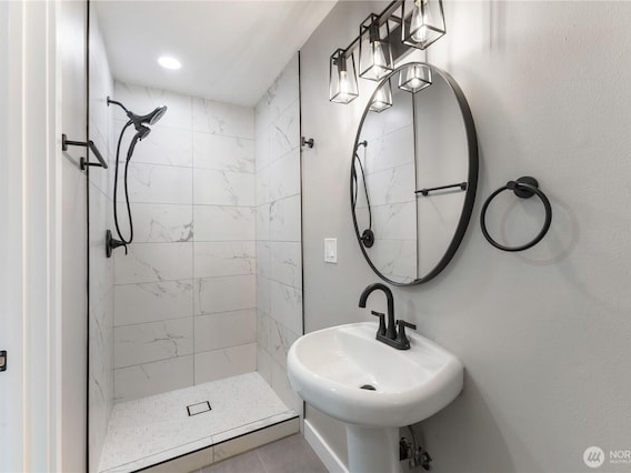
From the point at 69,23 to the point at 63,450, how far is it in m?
1.49

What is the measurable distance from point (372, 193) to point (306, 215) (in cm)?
66

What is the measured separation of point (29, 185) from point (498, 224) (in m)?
1.33

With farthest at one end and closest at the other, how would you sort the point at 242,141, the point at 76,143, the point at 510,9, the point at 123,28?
the point at 242,141 → the point at 123,28 → the point at 76,143 → the point at 510,9

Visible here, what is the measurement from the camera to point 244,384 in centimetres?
247

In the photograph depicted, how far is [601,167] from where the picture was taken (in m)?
0.61

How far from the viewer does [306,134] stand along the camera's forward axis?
1860 millimetres

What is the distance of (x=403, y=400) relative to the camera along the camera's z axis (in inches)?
30.5

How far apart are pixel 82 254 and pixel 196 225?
1181 millimetres

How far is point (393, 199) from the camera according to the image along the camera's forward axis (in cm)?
119

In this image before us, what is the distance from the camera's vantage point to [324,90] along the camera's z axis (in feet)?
5.43

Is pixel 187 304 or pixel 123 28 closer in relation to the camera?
pixel 123 28

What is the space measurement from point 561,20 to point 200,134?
7.92 feet

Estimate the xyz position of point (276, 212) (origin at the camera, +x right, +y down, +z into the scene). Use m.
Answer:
(-0.29, -0.18, 2.30)

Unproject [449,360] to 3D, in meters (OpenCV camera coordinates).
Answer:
(0.42, 0.39, 0.91)

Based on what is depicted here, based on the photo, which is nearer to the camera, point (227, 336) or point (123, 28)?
point (123, 28)

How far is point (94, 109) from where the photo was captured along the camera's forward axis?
5.24 feet

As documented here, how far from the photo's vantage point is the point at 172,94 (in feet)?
7.99

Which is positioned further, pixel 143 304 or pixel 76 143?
pixel 143 304

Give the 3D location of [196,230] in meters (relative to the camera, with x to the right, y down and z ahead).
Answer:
(-0.97, -0.05, 2.50)

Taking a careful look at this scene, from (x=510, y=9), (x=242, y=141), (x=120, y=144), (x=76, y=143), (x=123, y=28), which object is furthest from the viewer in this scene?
(x=242, y=141)

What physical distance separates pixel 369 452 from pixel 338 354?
0.35m

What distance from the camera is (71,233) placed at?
1145 mm
